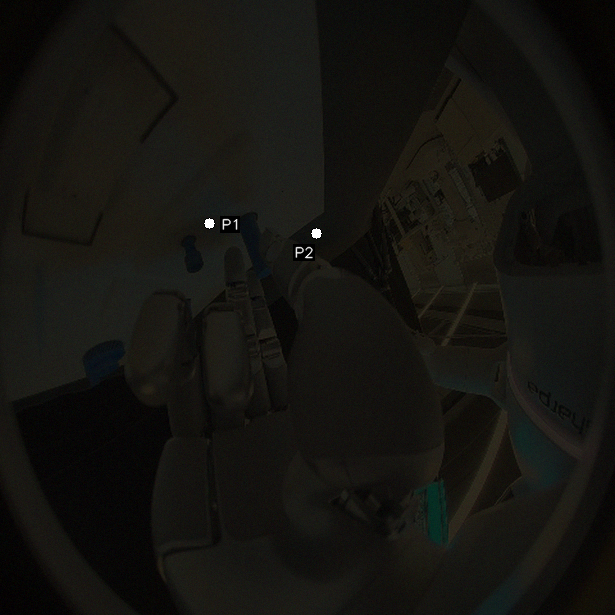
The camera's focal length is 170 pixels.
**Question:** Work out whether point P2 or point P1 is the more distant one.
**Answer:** Point P2.

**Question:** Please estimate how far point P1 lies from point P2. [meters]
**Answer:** About 0.208m.

